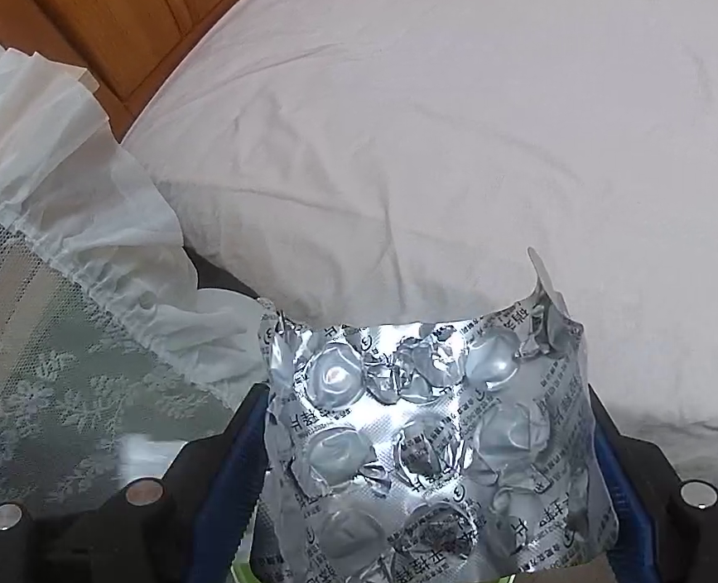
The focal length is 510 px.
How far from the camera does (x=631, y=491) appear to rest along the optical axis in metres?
0.07

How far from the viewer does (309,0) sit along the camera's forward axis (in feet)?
2.42

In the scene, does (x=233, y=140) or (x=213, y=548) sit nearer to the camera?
(x=213, y=548)

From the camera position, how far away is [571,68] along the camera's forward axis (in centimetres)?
57.4

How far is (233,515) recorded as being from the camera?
84 mm

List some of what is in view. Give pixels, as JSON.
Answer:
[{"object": "crumpled silver pill blister sheet", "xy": [428, 456]}]

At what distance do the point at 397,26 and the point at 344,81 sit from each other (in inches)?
5.11

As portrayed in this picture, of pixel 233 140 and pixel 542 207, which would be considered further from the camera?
pixel 233 140

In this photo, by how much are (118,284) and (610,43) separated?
661mm

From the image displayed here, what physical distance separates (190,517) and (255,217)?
1.783ft

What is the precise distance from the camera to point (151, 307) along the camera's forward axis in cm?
35.4

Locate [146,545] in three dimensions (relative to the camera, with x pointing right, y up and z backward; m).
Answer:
(-0.034, -0.039, -0.067)

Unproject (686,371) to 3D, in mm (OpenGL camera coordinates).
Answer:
(303, -80, -404)

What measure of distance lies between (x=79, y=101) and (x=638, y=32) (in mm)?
699

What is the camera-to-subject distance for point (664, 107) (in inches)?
20.50

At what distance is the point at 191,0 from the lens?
0.71 meters

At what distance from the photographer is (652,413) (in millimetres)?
406

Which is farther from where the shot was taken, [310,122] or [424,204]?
[310,122]
